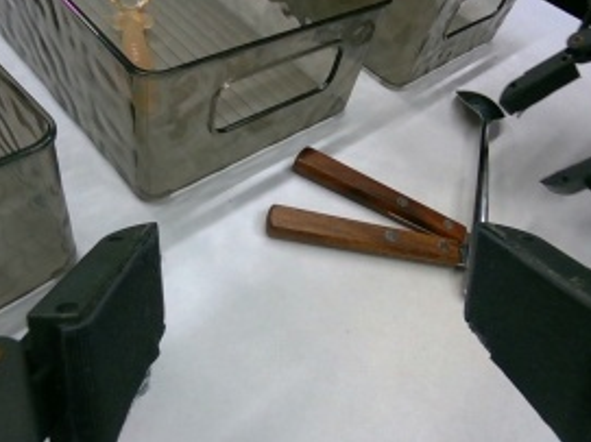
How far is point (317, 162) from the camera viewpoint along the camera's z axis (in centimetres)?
25.9

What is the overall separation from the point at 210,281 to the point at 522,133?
251 mm

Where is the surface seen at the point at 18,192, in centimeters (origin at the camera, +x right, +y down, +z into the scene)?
(-8.8, -0.9, 14.6)

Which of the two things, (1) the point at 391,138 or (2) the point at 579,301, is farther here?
(1) the point at 391,138

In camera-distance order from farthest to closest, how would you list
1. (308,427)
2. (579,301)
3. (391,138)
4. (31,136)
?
(391,138) > (308,427) > (31,136) > (579,301)

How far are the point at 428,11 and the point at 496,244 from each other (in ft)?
0.79

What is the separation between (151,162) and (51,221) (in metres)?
0.05

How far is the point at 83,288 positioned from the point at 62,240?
123mm

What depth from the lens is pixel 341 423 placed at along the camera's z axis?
18.6 centimetres

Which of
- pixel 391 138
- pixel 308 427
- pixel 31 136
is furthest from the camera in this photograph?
pixel 391 138

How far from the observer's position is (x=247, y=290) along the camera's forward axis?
0.21m

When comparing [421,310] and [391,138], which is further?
[391,138]

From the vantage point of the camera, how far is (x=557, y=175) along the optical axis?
0.818 feet

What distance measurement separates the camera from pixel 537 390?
83 millimetres

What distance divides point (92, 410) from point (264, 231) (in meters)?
0.17

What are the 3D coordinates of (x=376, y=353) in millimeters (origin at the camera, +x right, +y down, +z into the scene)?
(35, 58, 208)

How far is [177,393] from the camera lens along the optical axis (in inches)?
7.05

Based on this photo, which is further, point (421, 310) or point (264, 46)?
point (421, 310)

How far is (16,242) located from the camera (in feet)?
0.53

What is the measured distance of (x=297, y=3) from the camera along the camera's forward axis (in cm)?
29.8

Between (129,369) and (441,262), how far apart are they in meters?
0.19

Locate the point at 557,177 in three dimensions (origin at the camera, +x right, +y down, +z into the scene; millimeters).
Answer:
(135, -23, 249)

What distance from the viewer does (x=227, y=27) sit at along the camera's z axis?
33.5cm
